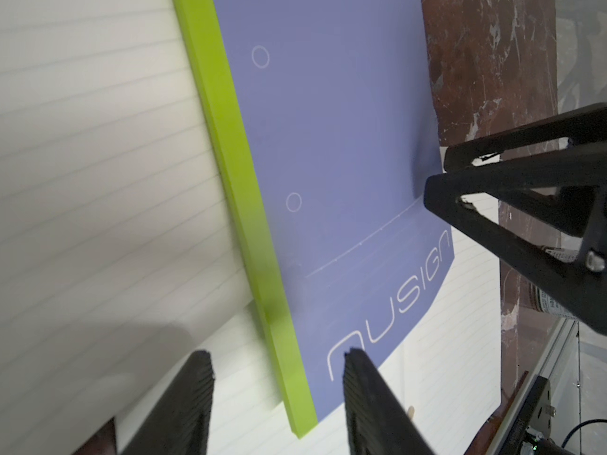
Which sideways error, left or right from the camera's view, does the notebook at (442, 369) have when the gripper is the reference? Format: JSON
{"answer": "right"}

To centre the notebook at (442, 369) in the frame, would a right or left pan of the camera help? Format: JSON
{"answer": "right"}

